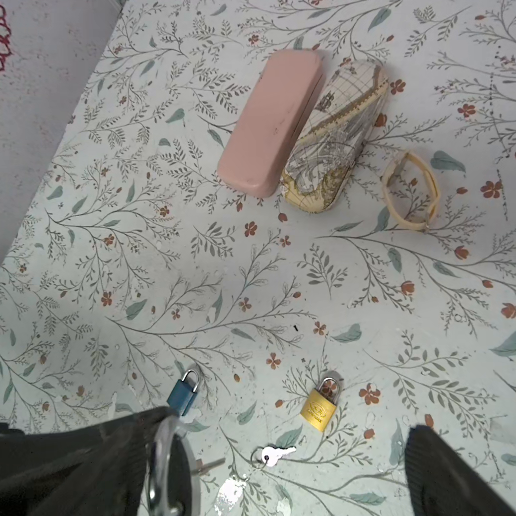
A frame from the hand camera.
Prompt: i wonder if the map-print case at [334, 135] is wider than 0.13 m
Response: no

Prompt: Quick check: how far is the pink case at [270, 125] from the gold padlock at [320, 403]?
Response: About 0.268 m apart.

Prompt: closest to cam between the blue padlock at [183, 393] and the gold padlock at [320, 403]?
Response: Pretty sure it's the gold padlock.

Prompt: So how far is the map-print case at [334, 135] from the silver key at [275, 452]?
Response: approx 0.284 m

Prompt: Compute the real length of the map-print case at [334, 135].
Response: 0.159 m or so.

